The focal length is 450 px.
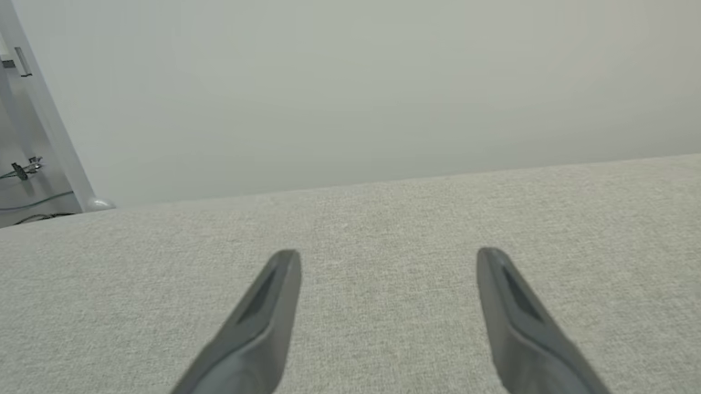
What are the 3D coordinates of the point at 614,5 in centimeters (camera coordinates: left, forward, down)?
(-31.3, 52.3, -22.7)

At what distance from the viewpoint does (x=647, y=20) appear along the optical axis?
20.87 inches

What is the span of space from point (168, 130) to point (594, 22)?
554mm

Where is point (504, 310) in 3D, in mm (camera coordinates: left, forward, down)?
(-29, 81, 21)

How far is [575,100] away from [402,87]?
9.10 inches

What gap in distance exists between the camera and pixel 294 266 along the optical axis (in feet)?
0.325

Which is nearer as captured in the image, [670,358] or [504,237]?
[670,358]

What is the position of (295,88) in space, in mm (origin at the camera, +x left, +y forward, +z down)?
(69, 579, -136)

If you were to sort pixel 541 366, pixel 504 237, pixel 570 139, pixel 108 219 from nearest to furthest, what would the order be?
pixel 541 366, pixel 504 237, pixel 108 219, pixel 570 139

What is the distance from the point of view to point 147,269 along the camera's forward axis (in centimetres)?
29.7

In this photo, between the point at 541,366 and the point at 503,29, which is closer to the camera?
the point at 541,366

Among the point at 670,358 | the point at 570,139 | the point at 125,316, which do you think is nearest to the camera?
the point at 670,358

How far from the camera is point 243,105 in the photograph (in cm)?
59.0

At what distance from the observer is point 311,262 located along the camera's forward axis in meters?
0.285

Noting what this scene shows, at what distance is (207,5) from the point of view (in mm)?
530

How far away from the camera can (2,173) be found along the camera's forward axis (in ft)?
4.730

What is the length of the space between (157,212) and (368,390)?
264 millimetres

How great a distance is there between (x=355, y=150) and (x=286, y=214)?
11.33 inches

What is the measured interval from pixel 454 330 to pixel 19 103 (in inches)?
63.02

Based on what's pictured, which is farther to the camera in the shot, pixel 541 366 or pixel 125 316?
pixel 125 316

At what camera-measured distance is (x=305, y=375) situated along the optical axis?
207 millimetres

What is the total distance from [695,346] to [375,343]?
0.506 feet

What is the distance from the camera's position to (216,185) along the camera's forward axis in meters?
0.653
